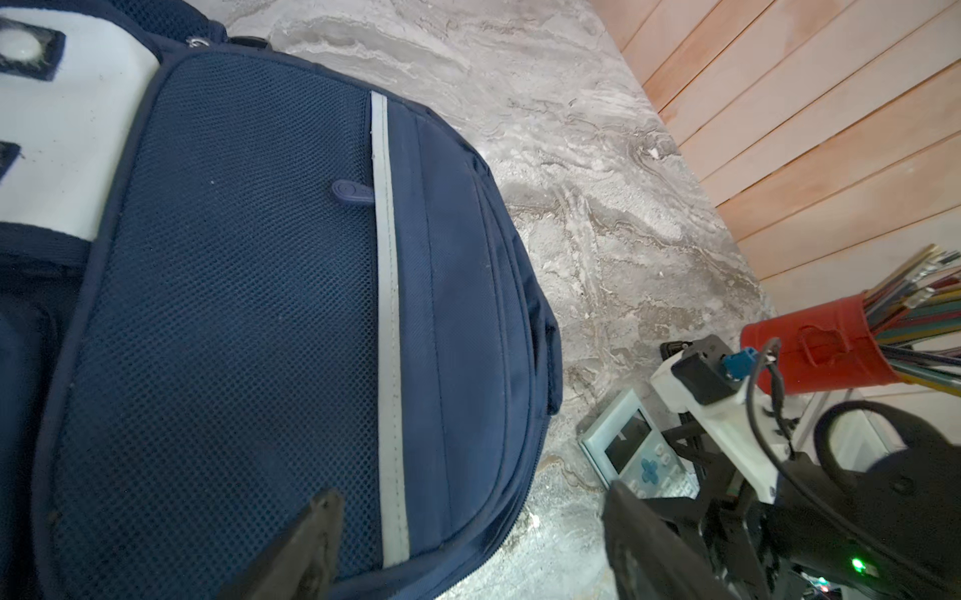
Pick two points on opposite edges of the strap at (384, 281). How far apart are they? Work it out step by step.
Physical size ≈ 22.7 cm
Edge pixels: (377, 93), (396, 564)
Size in the image = √((396 − 377)² + (564 − 93)²) = 471 px
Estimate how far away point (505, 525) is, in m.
0.179
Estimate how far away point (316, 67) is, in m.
0.197
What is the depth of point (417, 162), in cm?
19.7
